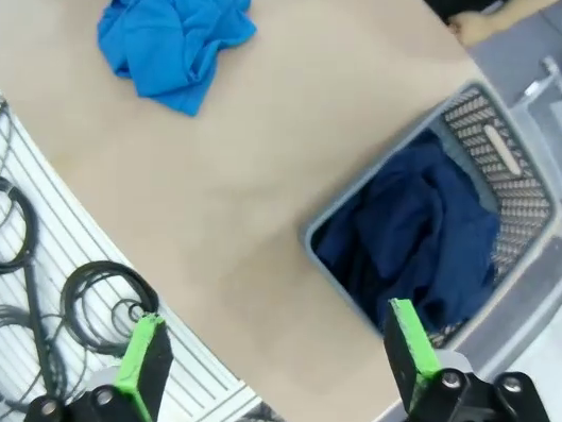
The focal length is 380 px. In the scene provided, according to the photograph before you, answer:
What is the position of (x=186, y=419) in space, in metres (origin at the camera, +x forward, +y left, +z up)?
(0.644, 0.180, -0.390)

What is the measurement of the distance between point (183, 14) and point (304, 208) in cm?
30.3

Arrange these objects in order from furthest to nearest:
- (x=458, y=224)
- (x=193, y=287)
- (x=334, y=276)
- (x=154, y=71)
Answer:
(x=193, y=287) > (x=154, y=71) > (x=334, y=276) > (x=458, y=224)

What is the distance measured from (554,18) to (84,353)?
8.254 feet

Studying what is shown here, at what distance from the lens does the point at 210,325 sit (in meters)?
0.50

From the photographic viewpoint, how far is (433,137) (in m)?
0.47

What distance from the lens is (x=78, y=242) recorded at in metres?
0.61

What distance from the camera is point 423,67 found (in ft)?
1.75

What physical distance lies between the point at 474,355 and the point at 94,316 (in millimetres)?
1606

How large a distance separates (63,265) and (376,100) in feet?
1.92

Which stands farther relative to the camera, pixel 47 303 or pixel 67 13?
pixel 47 303

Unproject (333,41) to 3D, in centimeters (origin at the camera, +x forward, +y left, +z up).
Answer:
(51.6, -7.3, 24.2)

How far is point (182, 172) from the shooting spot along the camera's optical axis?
1.626ft

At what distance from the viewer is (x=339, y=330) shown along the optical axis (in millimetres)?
526

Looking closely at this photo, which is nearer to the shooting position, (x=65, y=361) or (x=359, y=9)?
(x=359, y=9)

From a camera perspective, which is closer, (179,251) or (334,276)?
(334,276)

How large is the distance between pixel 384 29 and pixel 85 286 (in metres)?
0.64

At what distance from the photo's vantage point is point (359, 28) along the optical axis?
0.52 metres

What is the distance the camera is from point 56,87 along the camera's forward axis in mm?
470

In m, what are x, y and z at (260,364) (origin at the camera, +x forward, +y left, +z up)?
(0.514, 0.029, -0.214)

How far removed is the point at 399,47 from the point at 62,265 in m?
0.67

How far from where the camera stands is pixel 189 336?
63.2 cm

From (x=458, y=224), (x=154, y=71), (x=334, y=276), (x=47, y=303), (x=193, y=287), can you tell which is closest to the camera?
(x=458, y=224)
